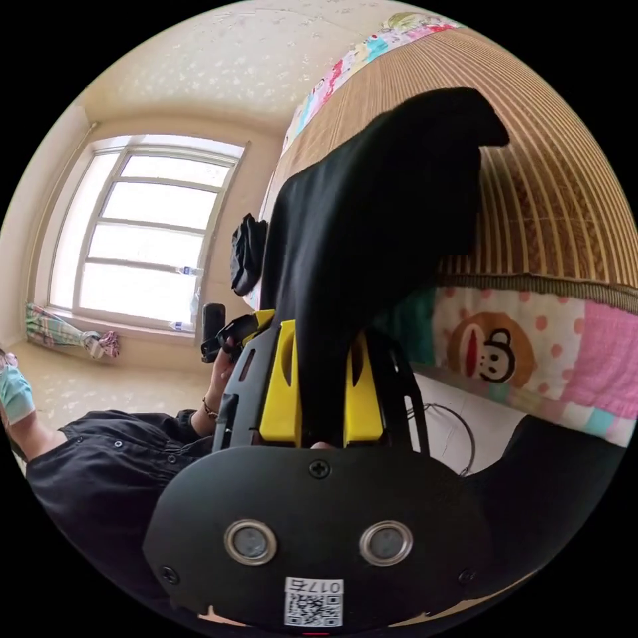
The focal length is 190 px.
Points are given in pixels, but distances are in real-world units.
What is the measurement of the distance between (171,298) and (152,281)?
0.884 feet

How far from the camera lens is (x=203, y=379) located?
1504mm

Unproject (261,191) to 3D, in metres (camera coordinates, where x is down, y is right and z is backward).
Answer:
(-1.279, -0.533, -1.445)

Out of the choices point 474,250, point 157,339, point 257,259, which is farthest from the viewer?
point 157,339

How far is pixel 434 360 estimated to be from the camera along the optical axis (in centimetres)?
14.9

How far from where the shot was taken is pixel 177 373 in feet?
4.655

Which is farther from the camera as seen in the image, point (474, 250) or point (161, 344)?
point (161, 344)

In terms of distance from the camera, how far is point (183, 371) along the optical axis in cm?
148.4

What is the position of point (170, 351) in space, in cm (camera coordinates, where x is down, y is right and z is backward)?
(22.5, -136.2, -140.1)

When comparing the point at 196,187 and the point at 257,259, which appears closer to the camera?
the point at 257,259

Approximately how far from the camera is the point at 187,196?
52.28 inches

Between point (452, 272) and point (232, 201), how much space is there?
1899mm

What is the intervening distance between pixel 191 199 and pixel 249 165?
2.201 feet

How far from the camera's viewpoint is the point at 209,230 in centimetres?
145.2

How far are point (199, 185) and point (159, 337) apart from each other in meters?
1.542

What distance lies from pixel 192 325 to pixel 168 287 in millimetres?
445

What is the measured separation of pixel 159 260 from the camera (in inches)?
52.78

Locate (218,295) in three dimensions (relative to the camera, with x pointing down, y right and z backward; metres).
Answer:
(-0.286, -0.910, -1.553)

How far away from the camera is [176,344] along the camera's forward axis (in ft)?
4.667

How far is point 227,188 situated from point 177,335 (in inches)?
56.63

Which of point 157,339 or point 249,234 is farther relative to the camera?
point 157,339

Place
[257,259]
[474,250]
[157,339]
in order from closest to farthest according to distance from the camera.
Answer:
[474,250] < [257,259] < [157,339]

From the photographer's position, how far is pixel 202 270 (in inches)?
57.47
